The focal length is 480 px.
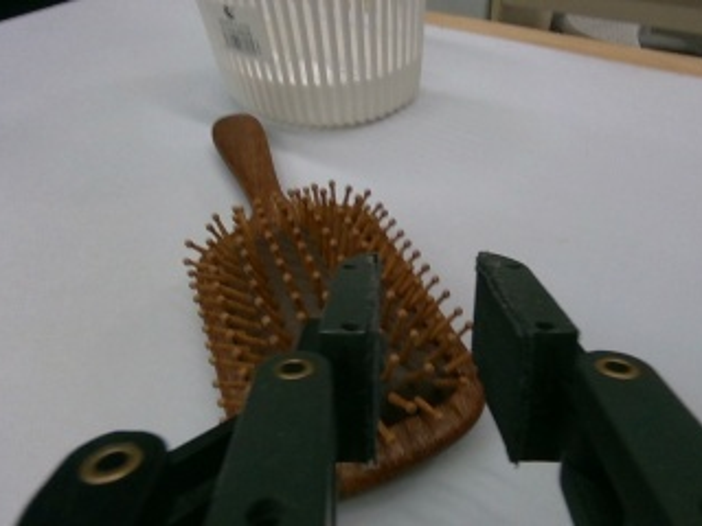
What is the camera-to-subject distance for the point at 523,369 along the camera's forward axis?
0.244 feet

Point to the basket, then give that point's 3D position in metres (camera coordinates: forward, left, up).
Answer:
(319,55), at (0.272, 0.018, 0.118)

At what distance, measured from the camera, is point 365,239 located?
0.199 metres

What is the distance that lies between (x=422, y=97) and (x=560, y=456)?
0.975 ft

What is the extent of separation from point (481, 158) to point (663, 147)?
10.9 cm

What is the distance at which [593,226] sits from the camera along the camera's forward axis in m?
0.224

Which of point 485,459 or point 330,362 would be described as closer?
point 330,362

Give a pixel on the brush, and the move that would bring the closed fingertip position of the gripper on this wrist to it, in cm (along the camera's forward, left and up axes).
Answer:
(275, 272), offset (8.6, 4.8, 0.2)

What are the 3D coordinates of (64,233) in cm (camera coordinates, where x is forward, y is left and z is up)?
(25.5, 14.6, 1.5)

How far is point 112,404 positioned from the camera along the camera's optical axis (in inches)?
7.08

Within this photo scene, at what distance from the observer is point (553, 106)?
31.1 cm

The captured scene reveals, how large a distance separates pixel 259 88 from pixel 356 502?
25.1 cm

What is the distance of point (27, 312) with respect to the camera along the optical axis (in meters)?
0.217

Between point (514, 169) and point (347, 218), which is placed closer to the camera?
point (347, 218)

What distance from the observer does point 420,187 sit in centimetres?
25.8

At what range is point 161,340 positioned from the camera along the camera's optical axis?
0.199 m

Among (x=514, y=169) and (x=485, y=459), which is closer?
(x=485, y=459)

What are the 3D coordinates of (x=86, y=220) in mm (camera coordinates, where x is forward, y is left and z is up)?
(262, 139, 23)

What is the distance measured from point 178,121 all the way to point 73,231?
0.115 metres
